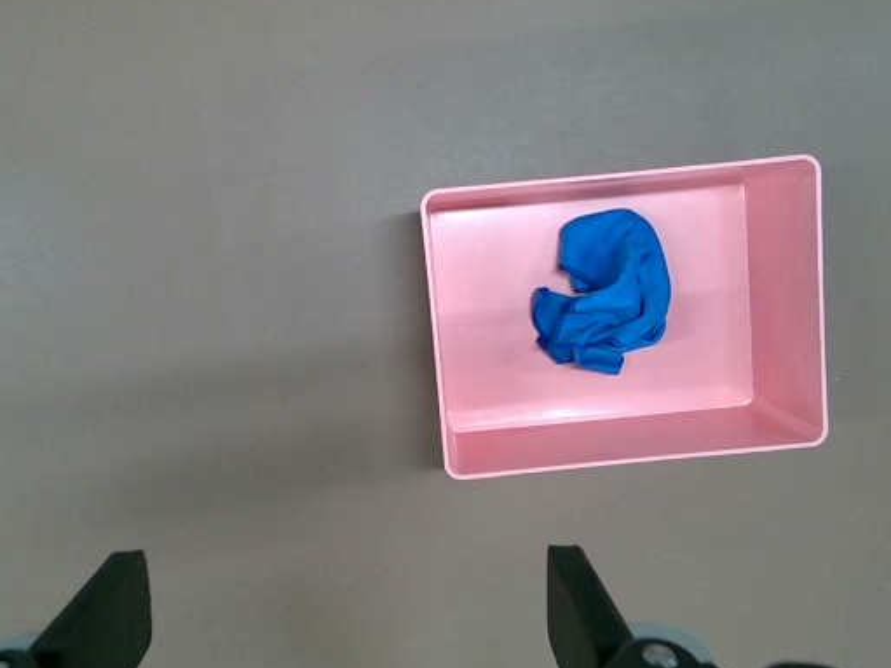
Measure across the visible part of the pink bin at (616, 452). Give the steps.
Physical span ~ 33.2 cm
Opposite edges: (433, 336), (824, 299)
Span in pixels = sqrt((824 - 433)**2 + (336 - 299)**2) = 393 px
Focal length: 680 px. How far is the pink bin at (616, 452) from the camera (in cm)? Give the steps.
Distance = focal length * physical span / span in pixels = 680 * 33.2 / 393 = 57.4 cm
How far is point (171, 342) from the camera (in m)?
0.654
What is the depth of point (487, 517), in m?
0.669
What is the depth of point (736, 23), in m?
0.611
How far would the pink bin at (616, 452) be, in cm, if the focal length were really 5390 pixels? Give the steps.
Distance = focal length * physical span / span in pixels = 5390 * 33.2 / 393 = 455.3 cm
